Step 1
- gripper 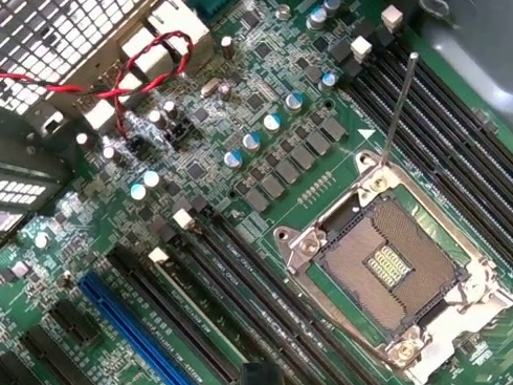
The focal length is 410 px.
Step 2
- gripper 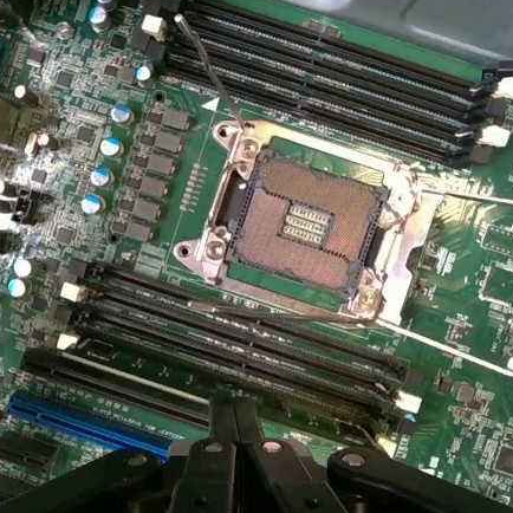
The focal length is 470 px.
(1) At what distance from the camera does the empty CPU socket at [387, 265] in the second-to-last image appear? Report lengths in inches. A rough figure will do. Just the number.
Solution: 8
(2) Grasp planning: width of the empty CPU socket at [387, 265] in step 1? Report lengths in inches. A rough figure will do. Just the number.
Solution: 2
